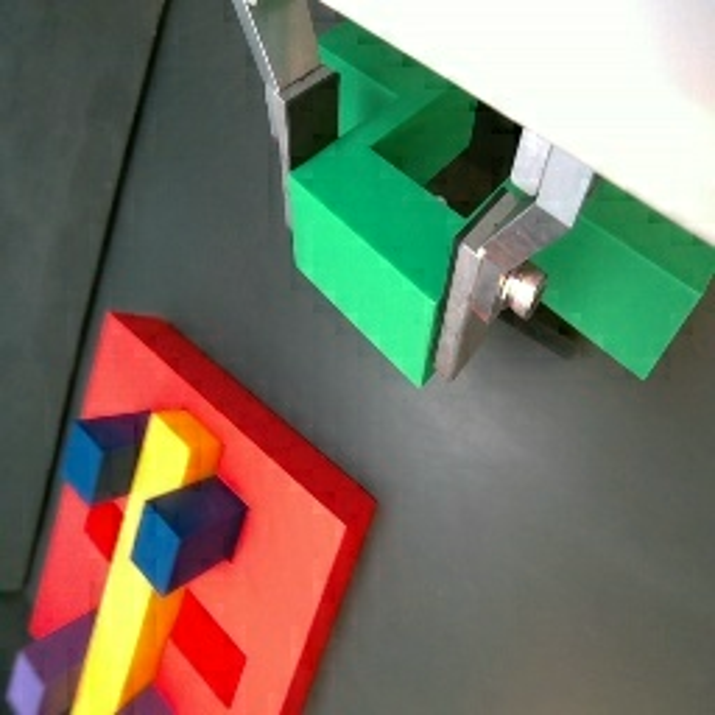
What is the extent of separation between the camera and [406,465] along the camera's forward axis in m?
0.298

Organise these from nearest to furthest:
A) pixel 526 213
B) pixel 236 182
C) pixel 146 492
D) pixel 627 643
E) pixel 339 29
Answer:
pixel 526 213, pixel 339 29, pixel 627 643, pixel 146 492, pixel 236 182

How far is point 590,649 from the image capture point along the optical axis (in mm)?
251

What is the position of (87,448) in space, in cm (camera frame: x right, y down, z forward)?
(-16.1, 4.1, 26.8)

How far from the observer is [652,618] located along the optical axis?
9.41 inches

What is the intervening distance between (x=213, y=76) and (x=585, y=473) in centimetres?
35.9

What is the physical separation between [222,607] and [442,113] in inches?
10.45

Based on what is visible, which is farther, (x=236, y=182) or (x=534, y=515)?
(x=236, y=182)

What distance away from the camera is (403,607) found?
299mm

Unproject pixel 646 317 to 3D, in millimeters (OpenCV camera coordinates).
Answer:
(99, -11, 143)

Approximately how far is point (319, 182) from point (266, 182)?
0.688ft

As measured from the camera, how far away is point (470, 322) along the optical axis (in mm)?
123

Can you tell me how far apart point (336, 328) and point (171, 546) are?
152 mm

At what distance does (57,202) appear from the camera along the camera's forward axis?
15.47 inches

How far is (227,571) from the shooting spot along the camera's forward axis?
294 mm

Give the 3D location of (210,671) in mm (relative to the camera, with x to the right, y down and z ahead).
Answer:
(-100, 168, 313)

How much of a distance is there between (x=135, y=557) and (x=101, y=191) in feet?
0.902

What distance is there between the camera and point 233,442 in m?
0.292

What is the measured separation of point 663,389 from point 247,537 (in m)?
0.256

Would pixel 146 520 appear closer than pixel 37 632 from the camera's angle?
Yes

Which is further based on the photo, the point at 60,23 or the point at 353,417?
the point at 60,23

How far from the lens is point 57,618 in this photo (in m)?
0.369

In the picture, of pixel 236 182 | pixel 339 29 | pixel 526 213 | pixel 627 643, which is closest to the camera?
pixel 526 213
